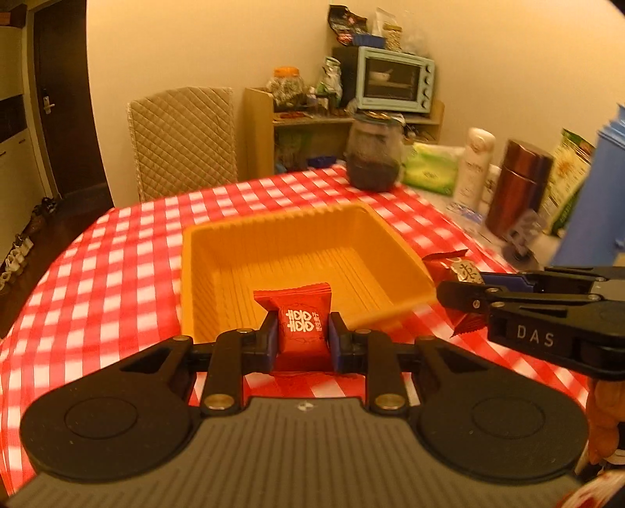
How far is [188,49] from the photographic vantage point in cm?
99.8

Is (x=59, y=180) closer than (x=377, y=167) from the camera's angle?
No

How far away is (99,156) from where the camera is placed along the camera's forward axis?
2247 millimetres

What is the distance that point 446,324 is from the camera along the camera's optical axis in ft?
1.083

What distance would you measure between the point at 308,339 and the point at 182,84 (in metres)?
1.336

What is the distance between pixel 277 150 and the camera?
138.6 centimetres

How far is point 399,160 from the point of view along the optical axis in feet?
1.940

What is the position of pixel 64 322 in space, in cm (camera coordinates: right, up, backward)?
(-33.6, -10.7, -29.2)

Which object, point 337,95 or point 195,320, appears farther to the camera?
point 337,95

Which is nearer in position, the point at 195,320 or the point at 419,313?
the point at 195,320

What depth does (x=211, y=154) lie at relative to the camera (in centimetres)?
110.6

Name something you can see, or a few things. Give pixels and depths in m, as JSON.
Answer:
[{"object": "red snack packet", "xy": [302, 332], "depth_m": 0.138}, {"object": "counter", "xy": [116, 250], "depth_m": 0.427}]

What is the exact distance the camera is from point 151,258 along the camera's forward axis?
1.369 feet

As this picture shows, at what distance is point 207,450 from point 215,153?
119.6 centimetres

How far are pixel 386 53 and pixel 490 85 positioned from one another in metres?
0.482

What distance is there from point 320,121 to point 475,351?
98.9cm

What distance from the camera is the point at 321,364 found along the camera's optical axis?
132mm

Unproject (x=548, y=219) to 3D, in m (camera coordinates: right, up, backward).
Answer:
(0.588, 0.066, -0.517)
